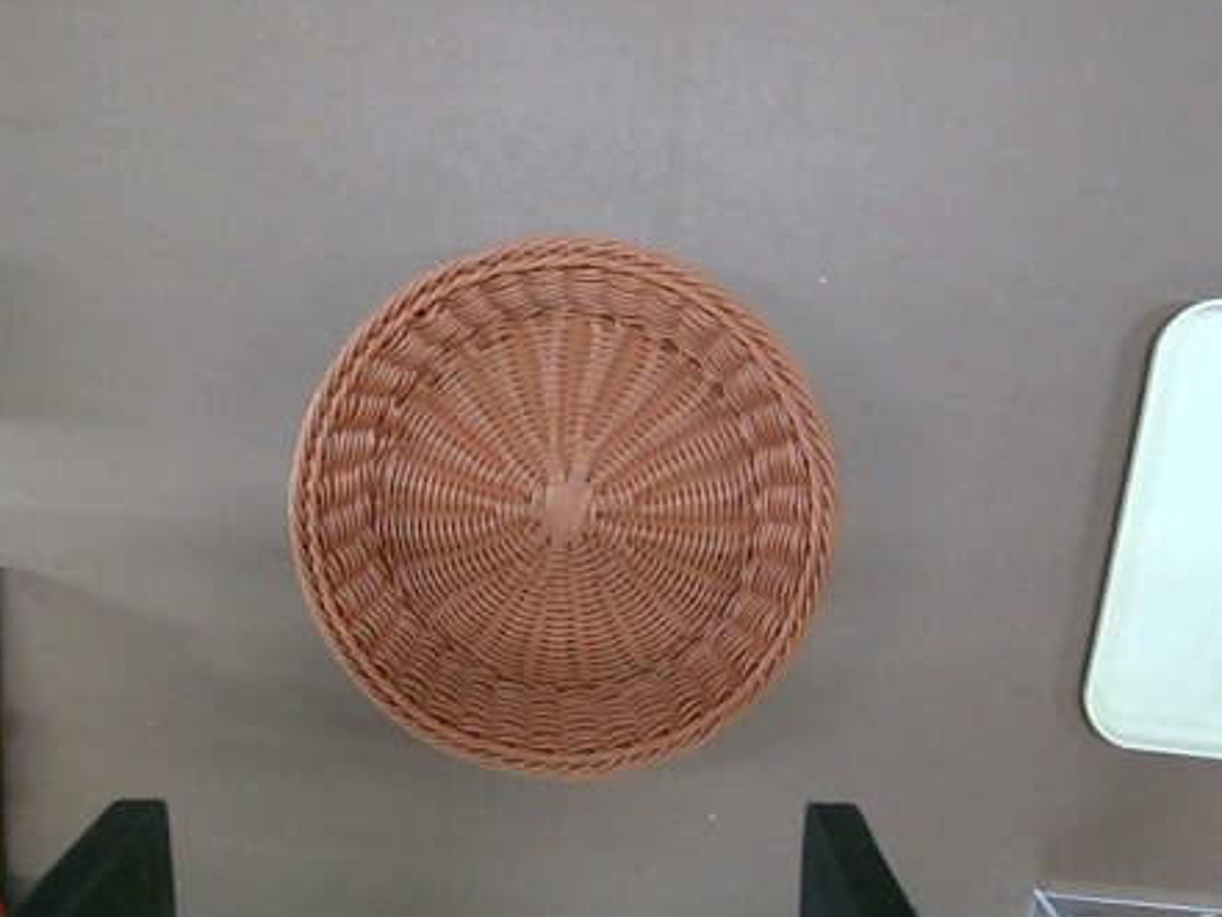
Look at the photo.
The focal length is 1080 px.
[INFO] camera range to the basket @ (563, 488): 61.0 centimeters
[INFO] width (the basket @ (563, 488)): 28.8 centimeters
